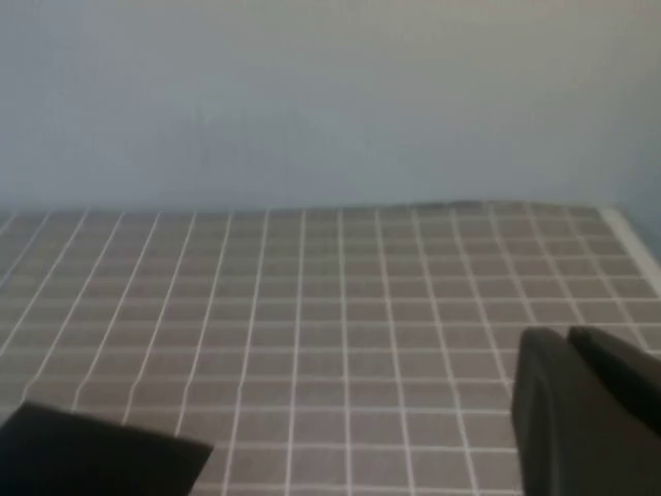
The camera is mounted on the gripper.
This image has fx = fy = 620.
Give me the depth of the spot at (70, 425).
496mm.
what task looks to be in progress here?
No clear task is visible, just an empty tiled surface with nothing being handled.
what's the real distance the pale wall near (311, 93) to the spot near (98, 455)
455mm.
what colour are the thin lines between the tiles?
off-white / light grey
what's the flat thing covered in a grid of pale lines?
It's a tiled surface with light grout lines.
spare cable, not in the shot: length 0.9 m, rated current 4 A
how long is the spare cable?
0.9 m
